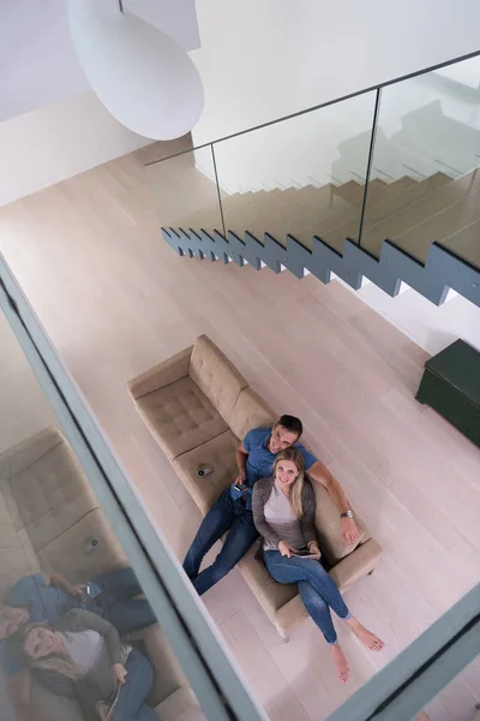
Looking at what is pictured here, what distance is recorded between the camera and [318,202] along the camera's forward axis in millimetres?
4055

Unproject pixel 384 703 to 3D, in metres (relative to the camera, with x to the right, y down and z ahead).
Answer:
(0.17, 0.40, 0.59)

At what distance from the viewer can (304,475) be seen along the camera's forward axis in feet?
10.6

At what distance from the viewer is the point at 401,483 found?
3994 mm

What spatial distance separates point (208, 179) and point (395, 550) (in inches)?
149

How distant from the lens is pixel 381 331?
16.4 feet

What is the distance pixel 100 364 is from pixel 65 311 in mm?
1047

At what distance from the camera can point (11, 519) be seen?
1.10 meters

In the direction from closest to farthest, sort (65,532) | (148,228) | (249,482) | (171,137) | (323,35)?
1. (65,532)
2. (171,137)
3. (249,482)
4. (323,35)
5. (148,228)

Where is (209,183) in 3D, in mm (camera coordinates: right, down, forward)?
(-309, -1790, 5109)

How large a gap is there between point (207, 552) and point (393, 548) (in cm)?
136

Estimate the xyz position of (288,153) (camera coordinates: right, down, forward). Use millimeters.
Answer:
(418, -1781, 4348)

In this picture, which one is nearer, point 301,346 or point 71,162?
point 301,346

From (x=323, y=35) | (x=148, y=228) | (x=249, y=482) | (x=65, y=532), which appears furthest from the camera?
(x=148, y=228)

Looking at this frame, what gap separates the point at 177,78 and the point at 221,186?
2.45m

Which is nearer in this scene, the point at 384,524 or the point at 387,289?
the point at 387,289

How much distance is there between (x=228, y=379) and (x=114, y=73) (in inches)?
87.7

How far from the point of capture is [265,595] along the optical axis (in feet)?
10.3

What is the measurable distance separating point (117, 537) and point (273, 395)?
12.6 feet

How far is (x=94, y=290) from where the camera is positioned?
597 cm

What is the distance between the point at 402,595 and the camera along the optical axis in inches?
137

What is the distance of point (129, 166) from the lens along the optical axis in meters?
7.72

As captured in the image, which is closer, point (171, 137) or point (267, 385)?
point (171, 137)
